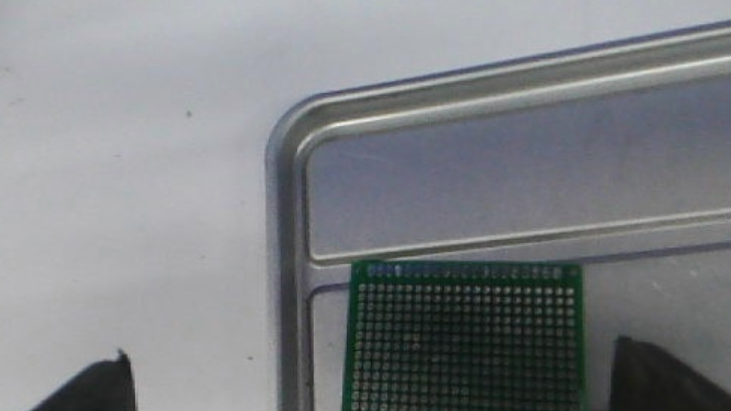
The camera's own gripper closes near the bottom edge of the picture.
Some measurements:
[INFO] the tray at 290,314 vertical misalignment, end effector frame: 3 centimeters down
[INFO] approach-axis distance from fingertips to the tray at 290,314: 8 centimeters
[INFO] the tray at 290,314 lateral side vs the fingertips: Left
